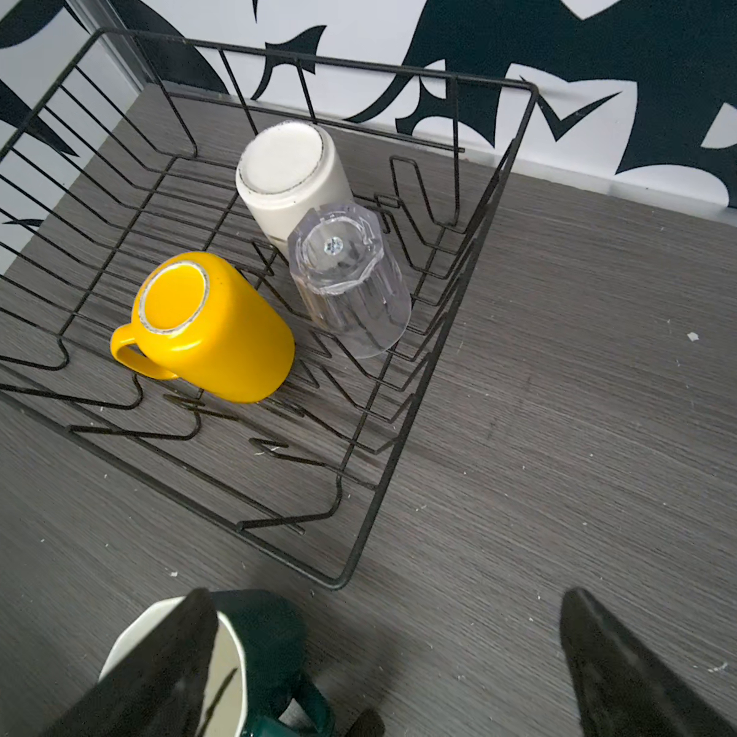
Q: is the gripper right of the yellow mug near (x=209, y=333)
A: Yes
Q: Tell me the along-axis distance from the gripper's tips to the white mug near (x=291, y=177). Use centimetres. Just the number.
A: 26.5
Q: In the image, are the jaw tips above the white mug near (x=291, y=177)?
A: No
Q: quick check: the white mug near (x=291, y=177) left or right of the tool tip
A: left
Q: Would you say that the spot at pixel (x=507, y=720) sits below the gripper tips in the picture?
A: Yes
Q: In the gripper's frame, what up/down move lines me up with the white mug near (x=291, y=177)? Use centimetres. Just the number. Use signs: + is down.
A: -7.1
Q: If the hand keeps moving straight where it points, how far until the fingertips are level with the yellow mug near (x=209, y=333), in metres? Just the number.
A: 0.177
